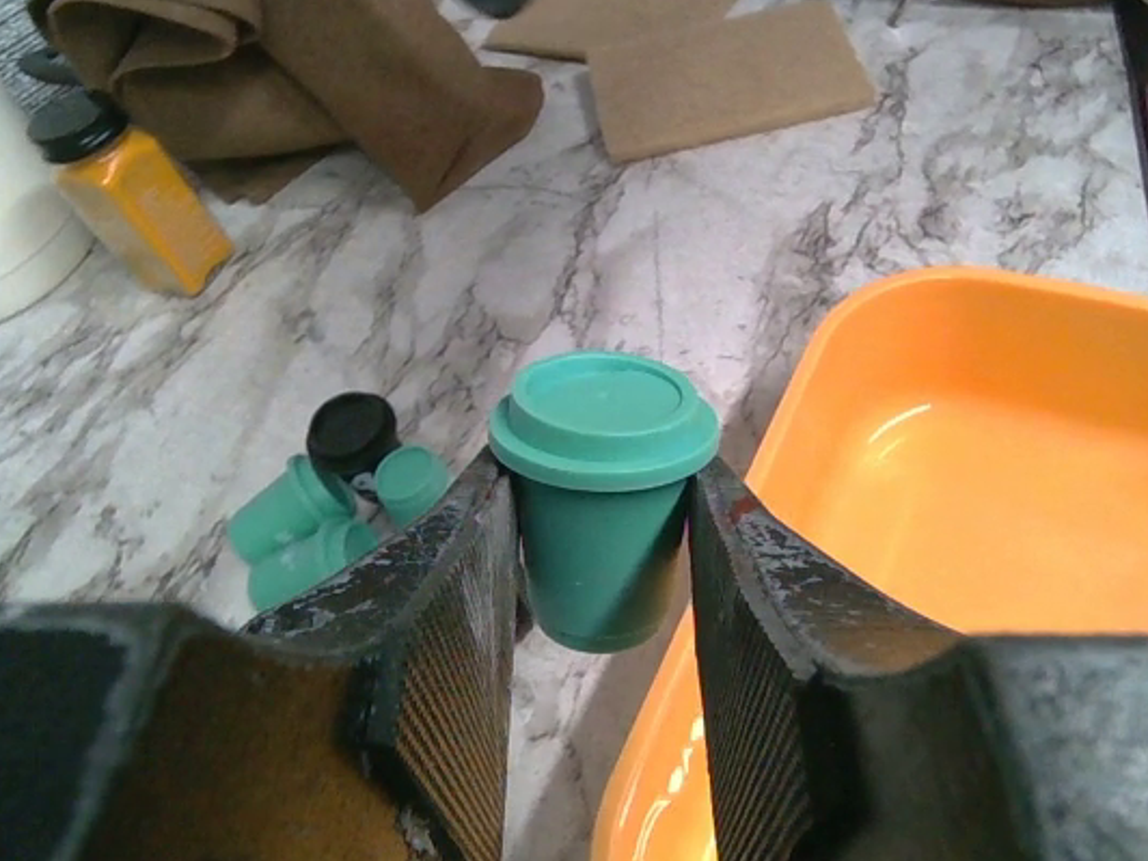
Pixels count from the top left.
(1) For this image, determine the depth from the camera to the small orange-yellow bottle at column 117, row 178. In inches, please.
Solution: approx. 16.0 in
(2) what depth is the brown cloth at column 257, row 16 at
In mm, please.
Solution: approx. 408 mm
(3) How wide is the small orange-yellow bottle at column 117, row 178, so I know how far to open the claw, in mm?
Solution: approx. 53 mm
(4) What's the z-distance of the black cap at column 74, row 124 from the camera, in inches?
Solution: approx. 15.5 in
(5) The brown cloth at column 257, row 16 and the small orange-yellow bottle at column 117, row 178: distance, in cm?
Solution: approx. 10.4 cm
